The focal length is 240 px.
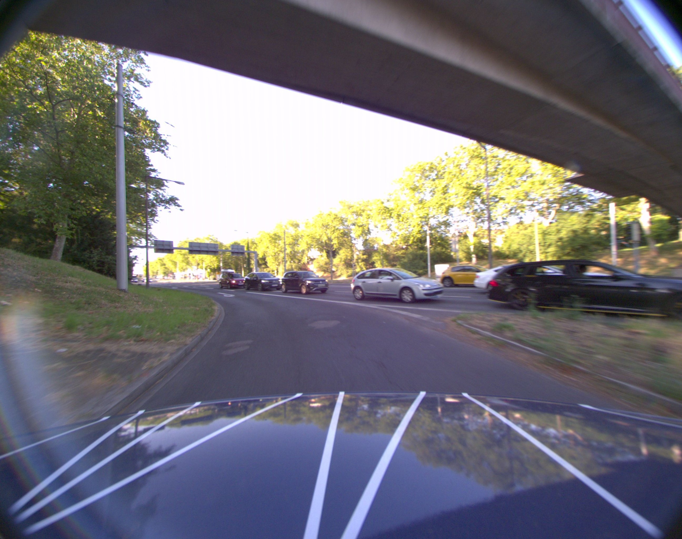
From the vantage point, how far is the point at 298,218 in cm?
7723

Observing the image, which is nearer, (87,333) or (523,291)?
(87,333)

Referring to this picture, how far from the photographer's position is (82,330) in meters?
4.84

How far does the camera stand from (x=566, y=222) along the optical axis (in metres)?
33.7

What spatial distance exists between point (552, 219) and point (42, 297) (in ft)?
177

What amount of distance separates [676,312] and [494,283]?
3.30 m

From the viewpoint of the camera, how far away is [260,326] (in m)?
7.36

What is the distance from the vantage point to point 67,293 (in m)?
7.55

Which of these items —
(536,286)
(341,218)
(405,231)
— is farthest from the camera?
(341,218)

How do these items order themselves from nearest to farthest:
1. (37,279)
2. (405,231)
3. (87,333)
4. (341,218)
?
(87,333), (37,279), (405,231), (341,218)

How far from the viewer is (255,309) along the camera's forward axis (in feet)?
34.6

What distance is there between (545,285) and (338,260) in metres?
54.1

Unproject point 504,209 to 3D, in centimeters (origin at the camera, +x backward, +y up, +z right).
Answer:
(-3656, 958, 2479)

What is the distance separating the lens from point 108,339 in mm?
4613

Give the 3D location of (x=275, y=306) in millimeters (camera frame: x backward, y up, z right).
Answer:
(-11382, -1627, -3171)

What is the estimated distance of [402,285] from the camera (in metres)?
9.55

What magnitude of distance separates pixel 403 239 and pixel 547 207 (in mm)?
22461

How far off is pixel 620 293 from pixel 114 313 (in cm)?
1352

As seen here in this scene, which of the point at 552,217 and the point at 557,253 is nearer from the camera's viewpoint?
the point at 557,253

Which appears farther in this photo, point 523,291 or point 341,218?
point 341,218

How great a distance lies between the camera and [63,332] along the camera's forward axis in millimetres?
4531

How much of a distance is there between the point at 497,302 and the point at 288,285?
1256 cm

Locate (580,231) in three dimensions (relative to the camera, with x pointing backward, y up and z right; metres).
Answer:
(-31.28, 5.22, 31.10)
